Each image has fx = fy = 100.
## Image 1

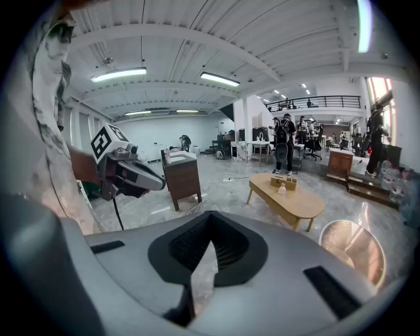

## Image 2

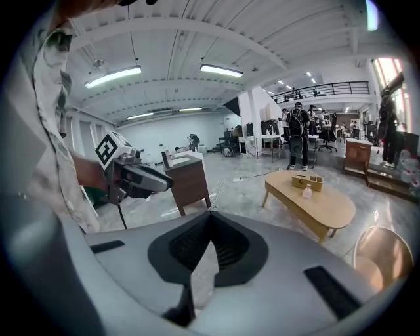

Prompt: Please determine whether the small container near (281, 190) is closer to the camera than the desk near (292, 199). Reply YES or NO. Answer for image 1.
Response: NO

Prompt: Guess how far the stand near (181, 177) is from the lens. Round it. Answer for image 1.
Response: Approximately 1.4 m.

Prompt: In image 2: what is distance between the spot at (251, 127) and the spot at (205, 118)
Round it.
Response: It comes to 3.3 m.

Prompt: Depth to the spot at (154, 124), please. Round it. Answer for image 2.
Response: Its depth is about 5.0 m.

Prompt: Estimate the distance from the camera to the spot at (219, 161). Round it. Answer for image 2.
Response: The camera is 4.0 m from the spot at (219, 161).

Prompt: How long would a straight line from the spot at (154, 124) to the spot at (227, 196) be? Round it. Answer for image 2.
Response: 5.7 m

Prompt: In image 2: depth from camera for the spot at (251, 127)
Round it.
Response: The depth is 3.9 m.

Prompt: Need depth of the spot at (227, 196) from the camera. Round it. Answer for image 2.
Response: 1.7 m from the camera.

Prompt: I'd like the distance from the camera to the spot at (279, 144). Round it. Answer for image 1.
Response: I'd estimate 2.2 m.

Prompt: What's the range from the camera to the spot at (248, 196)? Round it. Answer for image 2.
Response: 1.6 m, roughly.

